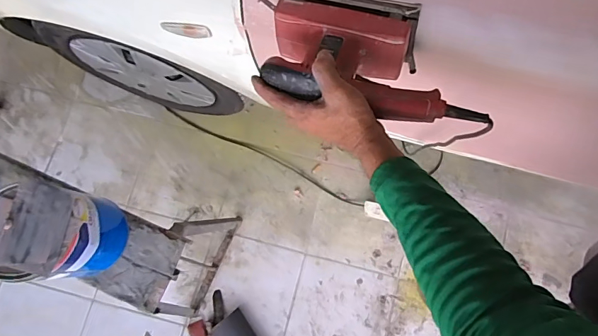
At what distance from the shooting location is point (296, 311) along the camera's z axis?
1.345 m

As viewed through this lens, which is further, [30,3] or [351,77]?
[30,3]

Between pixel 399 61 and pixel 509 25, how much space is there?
0.455 feet

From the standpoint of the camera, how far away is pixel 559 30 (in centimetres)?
47.5

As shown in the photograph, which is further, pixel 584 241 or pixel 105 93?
pixel 105 93

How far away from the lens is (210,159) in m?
1.427

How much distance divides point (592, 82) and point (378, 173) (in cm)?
33.5

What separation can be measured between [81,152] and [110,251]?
2.485ft

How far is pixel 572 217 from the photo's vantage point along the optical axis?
133.7 centimetres

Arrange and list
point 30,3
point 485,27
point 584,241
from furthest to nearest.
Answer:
point 584,241 > point 30,3 > point 485,27

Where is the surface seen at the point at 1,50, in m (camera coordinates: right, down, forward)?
(-1.161, -0.460, 1.670)

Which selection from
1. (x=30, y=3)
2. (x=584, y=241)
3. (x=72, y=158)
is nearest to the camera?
(x=30, y=3)

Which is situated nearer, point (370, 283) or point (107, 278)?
point (107, 278)

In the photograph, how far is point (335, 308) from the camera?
1331 millimetres

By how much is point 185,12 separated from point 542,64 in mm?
551

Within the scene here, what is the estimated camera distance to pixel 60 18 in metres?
0.816

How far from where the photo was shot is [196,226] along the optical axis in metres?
1.054

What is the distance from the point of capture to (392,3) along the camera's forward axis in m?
0.516

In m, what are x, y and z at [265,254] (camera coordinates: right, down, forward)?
(-0.109, 0.285, 1.380)

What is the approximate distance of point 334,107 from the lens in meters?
0.456

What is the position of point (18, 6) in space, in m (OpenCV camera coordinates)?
(-0.546, -0.316, 0.832)

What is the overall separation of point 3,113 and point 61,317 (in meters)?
0.754

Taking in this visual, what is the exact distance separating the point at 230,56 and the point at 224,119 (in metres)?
0.680
